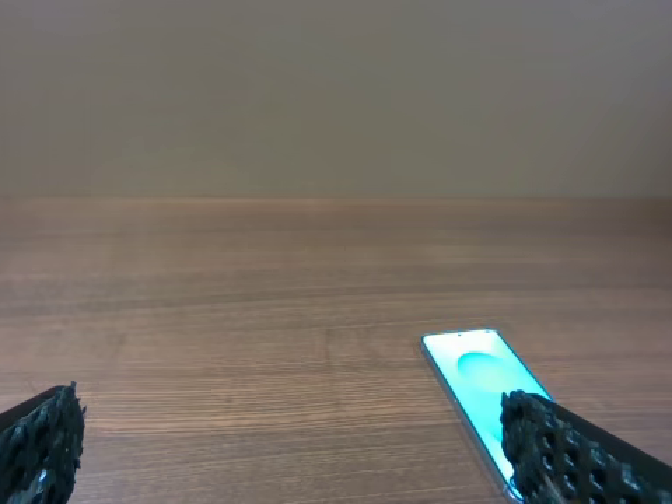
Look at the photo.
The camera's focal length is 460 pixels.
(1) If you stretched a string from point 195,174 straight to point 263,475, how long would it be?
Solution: About 16.7 inches.
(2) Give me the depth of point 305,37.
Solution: About 20.9 inches.
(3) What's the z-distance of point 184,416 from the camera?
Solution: About 11.6 inches.
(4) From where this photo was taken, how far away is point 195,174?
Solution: About 23.2 inches.
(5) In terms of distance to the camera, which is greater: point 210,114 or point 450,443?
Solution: Point 210,114.
